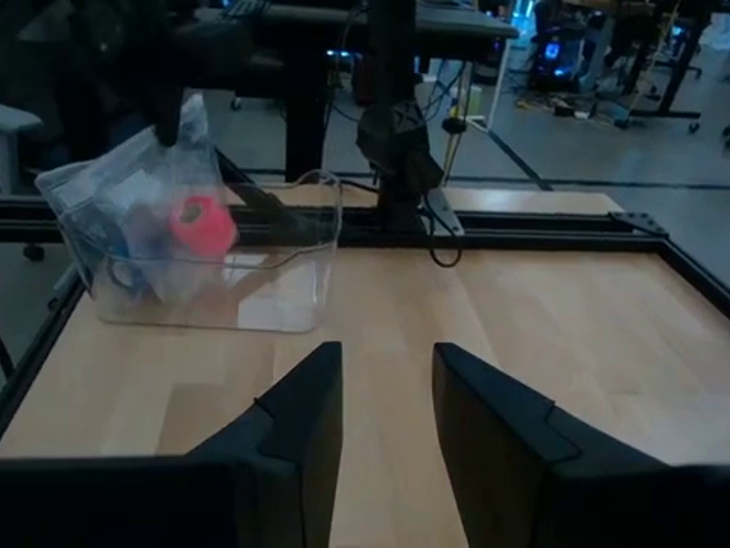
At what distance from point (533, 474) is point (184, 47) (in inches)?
14.72

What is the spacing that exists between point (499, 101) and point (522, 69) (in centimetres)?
76.4

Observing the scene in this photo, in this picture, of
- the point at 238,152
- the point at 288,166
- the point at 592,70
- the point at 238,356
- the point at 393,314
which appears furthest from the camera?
the point at 592,70

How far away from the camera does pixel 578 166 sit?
3210mm

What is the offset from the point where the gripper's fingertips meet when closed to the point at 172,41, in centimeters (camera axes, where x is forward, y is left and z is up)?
(24.4, 14.5, 18.8)

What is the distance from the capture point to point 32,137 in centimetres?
135.3

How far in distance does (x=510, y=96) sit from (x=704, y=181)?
1.82 m

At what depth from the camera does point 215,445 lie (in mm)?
62

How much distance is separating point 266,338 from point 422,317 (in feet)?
0.55

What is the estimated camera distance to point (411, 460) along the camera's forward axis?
1.271 feet

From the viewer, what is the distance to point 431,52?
911 millimetres

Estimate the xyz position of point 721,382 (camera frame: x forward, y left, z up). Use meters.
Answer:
(0.496, -0.347, -0.106)

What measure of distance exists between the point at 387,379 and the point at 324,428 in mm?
390

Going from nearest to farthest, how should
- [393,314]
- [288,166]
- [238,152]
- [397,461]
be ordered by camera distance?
[397,461] < [393,314] < [288,166] < [238,152]

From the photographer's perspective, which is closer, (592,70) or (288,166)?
(288,166)

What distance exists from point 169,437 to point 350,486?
0.480ft

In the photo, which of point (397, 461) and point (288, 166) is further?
point (288, 166)

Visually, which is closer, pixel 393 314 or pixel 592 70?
pixel 393 314

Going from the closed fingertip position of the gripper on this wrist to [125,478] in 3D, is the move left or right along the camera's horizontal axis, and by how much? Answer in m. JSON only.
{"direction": "left", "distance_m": 0.022}

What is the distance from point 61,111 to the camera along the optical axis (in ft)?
1.59

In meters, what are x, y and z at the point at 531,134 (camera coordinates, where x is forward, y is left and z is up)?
(3.643, -1.201, 1.007)

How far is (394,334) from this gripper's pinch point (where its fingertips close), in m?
0.40

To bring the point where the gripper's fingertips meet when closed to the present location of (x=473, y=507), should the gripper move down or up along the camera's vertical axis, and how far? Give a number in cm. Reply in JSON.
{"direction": "down", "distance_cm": 1.9}

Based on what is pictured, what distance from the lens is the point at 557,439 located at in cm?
6.5

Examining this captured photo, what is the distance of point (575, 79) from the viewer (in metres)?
4.66

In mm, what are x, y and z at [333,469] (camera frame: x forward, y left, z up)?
(87, 6, -35)

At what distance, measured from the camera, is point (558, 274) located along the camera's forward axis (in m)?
0.63
